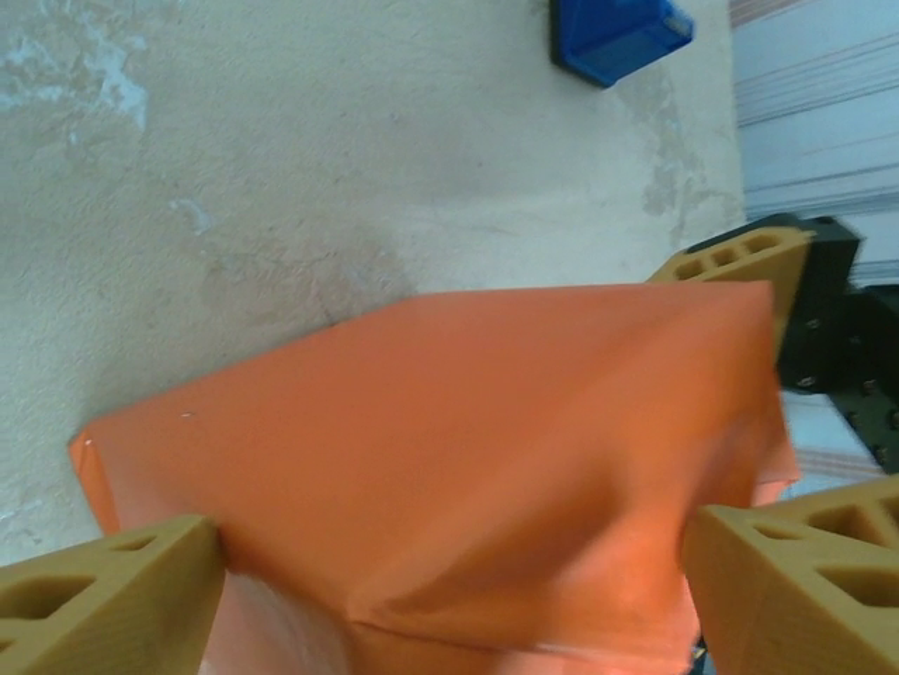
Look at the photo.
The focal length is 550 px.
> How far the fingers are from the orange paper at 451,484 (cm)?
1.3
